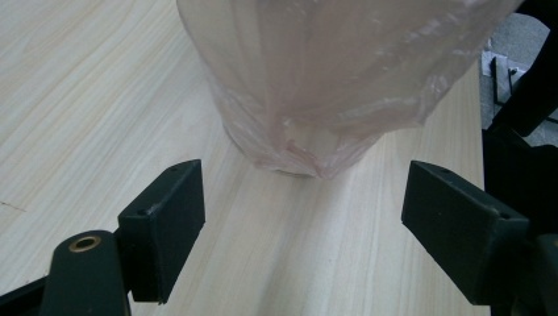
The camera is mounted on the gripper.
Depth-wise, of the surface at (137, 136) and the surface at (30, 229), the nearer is the surface at (30, 229).
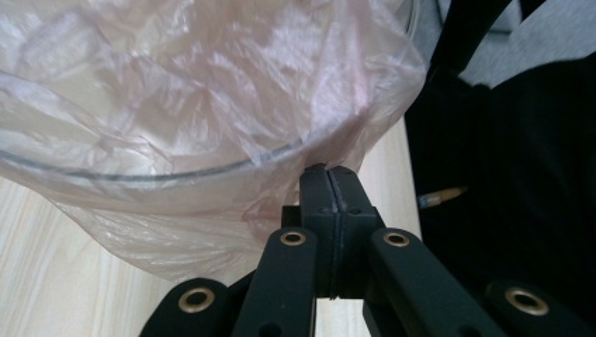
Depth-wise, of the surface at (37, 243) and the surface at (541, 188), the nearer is the surface at (37, 243).
